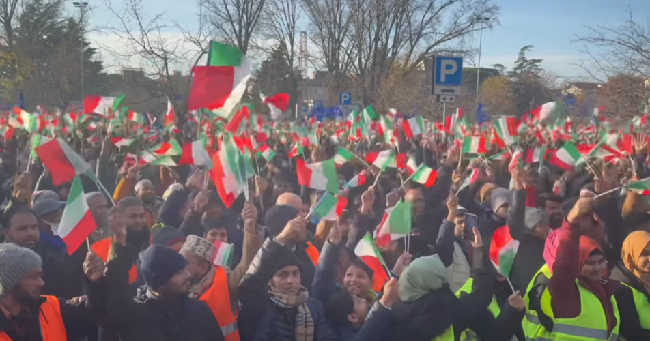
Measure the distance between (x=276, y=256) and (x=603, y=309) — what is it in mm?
1773

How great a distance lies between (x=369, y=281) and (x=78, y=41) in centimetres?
2003

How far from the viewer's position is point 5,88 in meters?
20.4

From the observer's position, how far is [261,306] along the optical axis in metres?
3.12

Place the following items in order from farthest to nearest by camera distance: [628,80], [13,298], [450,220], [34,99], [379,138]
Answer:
[34,99] → [379,138] → [628,80] → [450,220] → [13,298]

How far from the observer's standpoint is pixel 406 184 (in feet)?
18.6

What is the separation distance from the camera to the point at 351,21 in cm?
2599

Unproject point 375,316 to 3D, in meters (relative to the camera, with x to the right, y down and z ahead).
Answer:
(0.25, 0.72, 2.87)

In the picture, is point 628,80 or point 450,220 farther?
point 628,80

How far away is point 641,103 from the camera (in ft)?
30.7

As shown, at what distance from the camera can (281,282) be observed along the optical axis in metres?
3.10

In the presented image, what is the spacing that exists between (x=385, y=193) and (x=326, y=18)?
847 inches

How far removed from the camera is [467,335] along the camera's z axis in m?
3.03

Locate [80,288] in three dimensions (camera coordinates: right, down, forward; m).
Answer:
(-1.52, 0.73, 3.60)

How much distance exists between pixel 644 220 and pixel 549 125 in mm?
5823

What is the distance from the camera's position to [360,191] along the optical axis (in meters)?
6.53

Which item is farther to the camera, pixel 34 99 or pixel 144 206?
pixel 34 99

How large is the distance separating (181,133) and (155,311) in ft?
17.1

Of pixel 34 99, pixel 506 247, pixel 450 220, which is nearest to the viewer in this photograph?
pixel 506 247

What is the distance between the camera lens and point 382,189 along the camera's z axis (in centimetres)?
639

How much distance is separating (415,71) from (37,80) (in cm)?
1742

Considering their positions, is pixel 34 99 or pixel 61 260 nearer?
pixel 61 260

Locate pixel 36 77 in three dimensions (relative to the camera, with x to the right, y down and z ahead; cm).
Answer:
(-806, -260, 1620)
